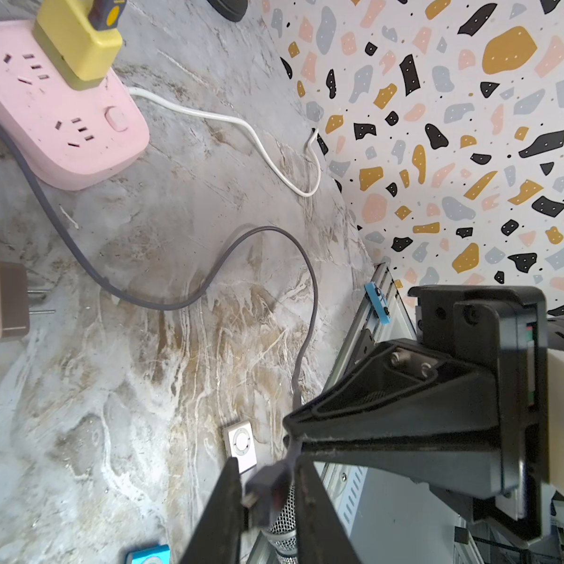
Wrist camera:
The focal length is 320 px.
Operator: Within the camera frame, is the yellow charger situated up or down from the pink power strip?
Robot: up
Operator: Looking at the image, are the gripper's fingertips to the left or to the right of the pink power strip?
Robot: right
Operator: Horizontal centring check: should the yellow charger move left or right, with the camera held still?
Robot: right
